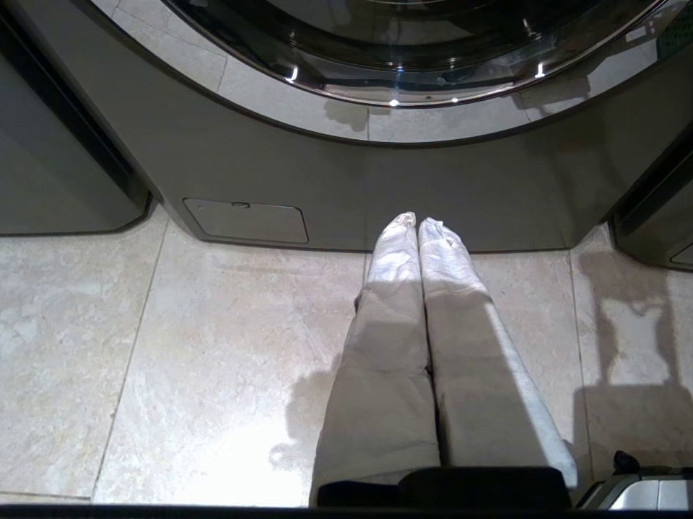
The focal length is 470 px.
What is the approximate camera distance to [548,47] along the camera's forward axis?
393 mm

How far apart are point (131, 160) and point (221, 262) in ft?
0.771

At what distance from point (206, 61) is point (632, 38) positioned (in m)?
0.348

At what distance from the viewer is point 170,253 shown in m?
0.803

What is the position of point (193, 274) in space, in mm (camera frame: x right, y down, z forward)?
(-242, 25, 786)

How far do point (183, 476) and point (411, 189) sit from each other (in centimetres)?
49.3

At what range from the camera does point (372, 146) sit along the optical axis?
0.510 metres

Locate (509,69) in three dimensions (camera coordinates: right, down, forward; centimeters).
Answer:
(14.1, -16.4, 41.2)

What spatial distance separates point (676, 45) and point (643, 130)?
0.114 m

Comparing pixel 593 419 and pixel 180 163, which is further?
pixel 593 419

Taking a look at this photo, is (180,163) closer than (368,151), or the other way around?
(368,151)

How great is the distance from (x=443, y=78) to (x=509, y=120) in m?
0.083

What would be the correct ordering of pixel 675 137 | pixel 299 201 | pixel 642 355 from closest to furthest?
pixel 675 137, pixel 299 201, pixel 642 355

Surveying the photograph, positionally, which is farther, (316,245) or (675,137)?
(316,245)

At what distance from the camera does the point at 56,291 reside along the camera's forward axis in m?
0.788

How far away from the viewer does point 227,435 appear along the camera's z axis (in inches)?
26.98

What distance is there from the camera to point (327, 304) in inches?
29.78

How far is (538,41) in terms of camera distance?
15.37 inches

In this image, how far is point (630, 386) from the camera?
0.677m

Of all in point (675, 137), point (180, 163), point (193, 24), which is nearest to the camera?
point (193, 24)

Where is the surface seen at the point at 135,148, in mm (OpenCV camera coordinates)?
(-240, -126, 567)

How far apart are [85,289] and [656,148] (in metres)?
0.817

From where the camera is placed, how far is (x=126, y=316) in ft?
2.510
